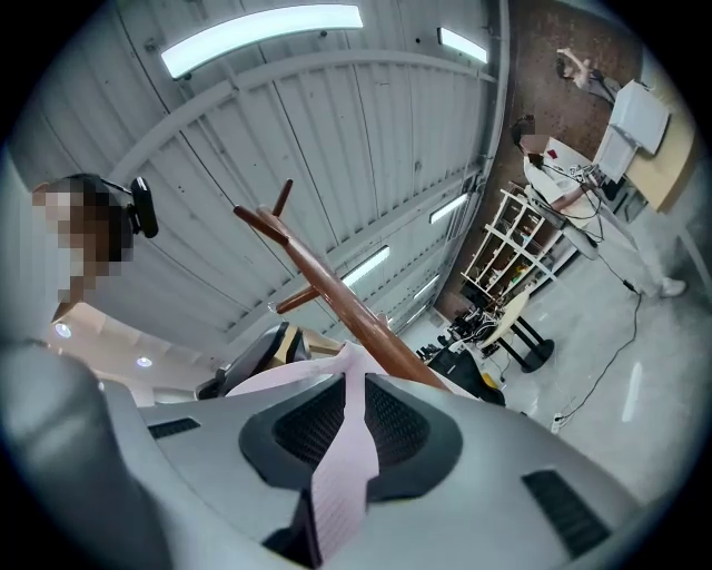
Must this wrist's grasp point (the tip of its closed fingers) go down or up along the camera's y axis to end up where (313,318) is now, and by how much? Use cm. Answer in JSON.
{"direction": "down", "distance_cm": 50.1}

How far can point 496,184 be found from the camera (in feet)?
8.749

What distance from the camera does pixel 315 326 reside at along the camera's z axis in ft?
10.554

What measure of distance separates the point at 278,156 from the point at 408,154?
1.636 metres

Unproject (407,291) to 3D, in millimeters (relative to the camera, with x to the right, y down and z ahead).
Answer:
(1437, 71, 4551)

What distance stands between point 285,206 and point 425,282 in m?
4.385

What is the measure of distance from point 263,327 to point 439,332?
5203mm

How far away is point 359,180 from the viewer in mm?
1707

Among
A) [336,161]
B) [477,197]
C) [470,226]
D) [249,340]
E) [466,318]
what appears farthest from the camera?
[466,318]

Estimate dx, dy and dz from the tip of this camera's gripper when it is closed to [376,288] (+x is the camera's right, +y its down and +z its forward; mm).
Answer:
(462, -45, 3575)

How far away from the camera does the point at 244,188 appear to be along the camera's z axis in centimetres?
109.3

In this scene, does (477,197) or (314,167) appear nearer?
(314,167)

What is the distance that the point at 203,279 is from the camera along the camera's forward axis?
129.8cm

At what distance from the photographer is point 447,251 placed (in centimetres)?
441.4

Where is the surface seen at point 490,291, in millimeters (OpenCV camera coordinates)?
(3876, 72, 4116)

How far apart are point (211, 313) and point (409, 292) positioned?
4.480 metres

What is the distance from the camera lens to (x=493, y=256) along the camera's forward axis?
3.488 meters

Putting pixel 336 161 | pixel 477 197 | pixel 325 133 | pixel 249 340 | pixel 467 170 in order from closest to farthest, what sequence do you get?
pixel 325 133 < pixel 336 161 < pixel 249 340 < pixel 467 170 < pixel 477 197

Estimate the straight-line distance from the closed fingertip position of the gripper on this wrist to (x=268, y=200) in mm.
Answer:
1636

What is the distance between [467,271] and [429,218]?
2935mm

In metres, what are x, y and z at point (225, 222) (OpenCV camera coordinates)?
(-1.102, -0.562, 1.157)

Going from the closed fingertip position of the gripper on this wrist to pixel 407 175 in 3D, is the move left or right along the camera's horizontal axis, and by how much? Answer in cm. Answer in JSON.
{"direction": "right", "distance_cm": 73.1}

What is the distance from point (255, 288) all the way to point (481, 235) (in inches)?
198.03

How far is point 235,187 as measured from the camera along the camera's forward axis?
1.042 meters

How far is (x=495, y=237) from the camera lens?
3.255 m

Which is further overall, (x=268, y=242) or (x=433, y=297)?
(x=433, y=297)

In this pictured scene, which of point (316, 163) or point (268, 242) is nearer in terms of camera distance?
point (316, 163)
